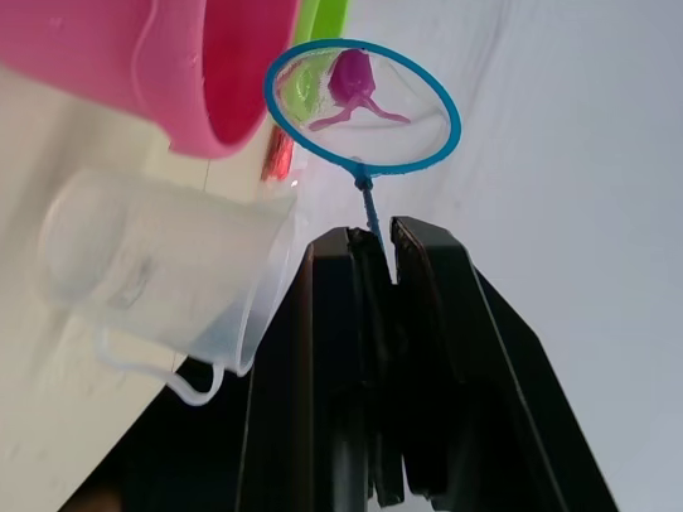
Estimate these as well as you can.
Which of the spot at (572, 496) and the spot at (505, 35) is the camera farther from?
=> The spot at (505, 35)
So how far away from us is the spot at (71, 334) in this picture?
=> About 11.4 inches
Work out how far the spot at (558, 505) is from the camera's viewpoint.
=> About 2.4 inches
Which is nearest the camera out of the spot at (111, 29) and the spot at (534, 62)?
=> The spot at (111, 29)
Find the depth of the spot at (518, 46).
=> About 26.4 inches
